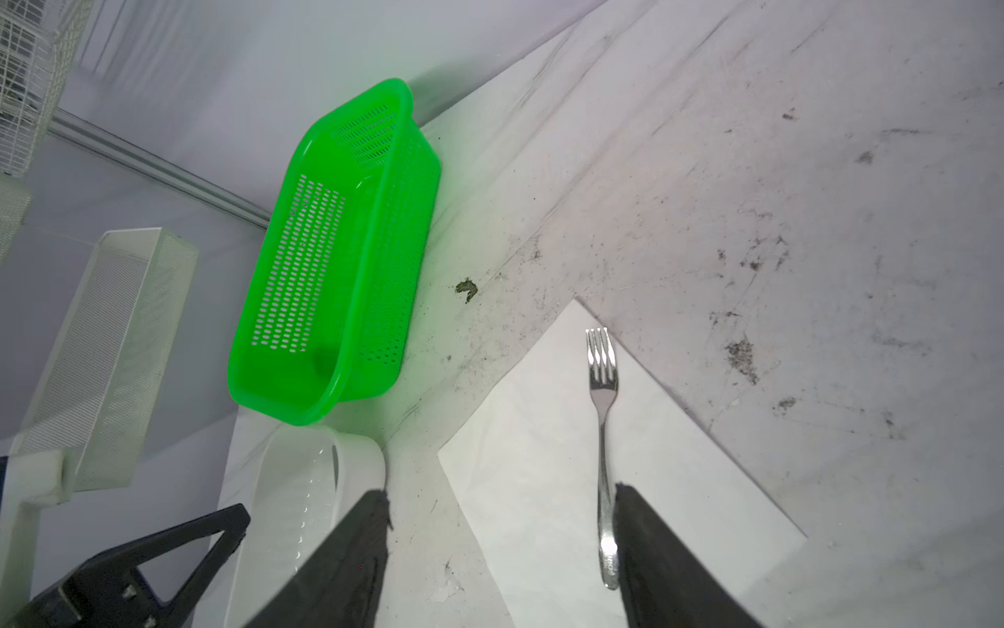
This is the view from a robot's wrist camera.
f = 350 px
Operator: Is the green plastic basket seen at (322,328) closer to the image's left edge than to its right edge?
Robot: yes
Operator: Would the green plastic basket seen at (322,328) appear on the left or right if this photo were shown unmirrored?
Robot: left
